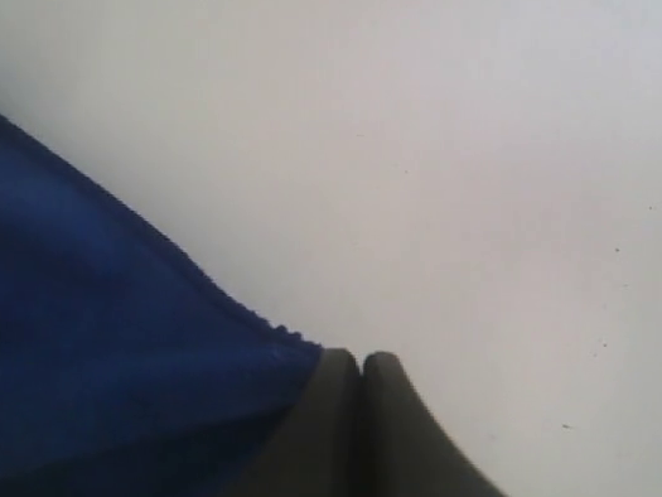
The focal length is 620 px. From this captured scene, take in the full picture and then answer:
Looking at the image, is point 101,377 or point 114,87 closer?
point 101,377

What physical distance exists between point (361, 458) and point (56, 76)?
190 millimetres

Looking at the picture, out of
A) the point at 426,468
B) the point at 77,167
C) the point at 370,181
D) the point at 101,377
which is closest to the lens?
the point at 426,468

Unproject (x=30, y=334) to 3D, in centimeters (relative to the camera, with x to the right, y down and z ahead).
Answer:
(-9.2, 2.6, 19.7)

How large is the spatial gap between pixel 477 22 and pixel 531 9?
34mm

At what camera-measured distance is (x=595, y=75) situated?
1.045ft

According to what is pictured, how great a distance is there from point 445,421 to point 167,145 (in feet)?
0.55

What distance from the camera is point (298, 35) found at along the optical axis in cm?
26.2

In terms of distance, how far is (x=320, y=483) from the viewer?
0.07 metres

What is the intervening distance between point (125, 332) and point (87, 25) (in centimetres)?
11.5

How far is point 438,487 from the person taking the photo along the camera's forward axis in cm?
7.4

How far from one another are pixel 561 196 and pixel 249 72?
164 millimetres

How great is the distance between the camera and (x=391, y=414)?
91 mm

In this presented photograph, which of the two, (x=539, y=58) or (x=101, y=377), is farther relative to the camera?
(x=539, y=58)

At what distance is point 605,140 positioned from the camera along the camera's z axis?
318 mm

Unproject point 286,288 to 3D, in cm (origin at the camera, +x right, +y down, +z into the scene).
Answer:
(-1.8, 1.6, 25.4)

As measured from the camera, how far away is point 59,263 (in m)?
0.20

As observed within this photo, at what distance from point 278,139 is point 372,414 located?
0.591 ft

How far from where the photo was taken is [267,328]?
0.792ft

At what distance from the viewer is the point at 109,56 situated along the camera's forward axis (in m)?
0.23

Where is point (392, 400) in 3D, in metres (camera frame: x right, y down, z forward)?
(0.010, 0.023, 0.096)

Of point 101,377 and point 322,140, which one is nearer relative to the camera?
point 101,377

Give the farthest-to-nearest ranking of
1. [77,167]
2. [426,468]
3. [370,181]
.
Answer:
[370,181] > [77,167] > [426,468]
